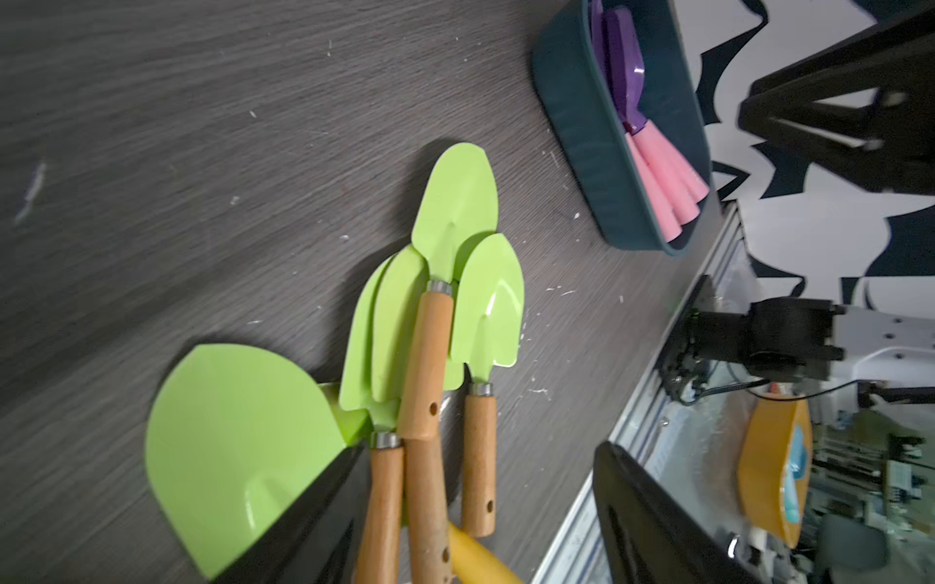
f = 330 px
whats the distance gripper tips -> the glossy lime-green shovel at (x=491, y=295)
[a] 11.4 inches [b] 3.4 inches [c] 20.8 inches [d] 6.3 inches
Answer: [d]
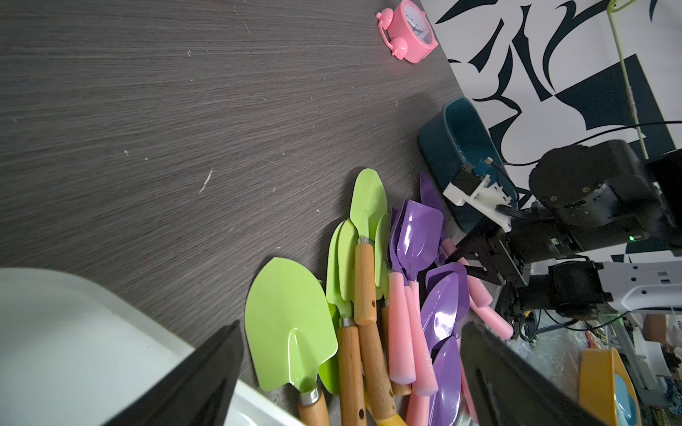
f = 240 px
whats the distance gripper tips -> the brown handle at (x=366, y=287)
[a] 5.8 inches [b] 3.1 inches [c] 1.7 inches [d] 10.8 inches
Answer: [a]
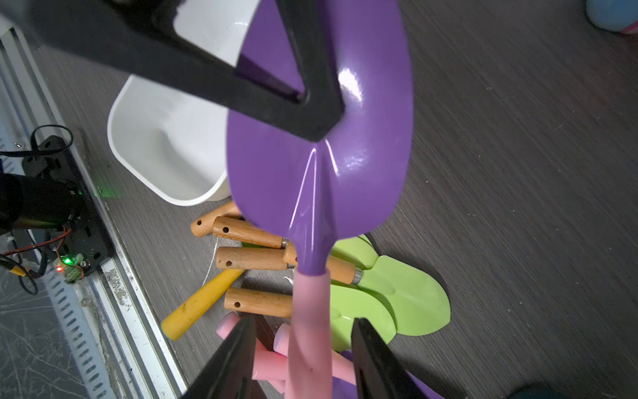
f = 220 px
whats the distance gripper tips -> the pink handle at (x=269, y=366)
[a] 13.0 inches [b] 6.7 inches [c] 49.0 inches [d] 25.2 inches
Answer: [b]
